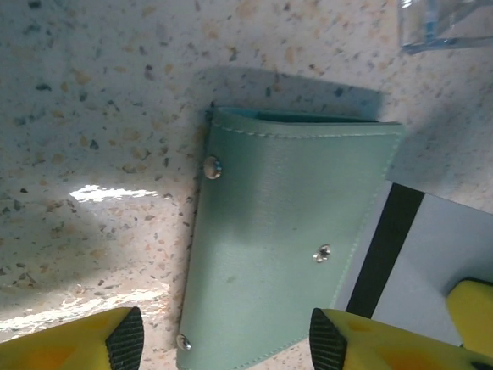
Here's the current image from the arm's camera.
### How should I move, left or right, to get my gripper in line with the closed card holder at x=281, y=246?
right

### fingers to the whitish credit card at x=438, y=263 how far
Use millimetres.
97 millimetres

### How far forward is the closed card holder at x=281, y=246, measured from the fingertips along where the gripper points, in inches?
1.2 inches

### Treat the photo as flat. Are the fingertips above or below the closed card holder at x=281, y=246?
below

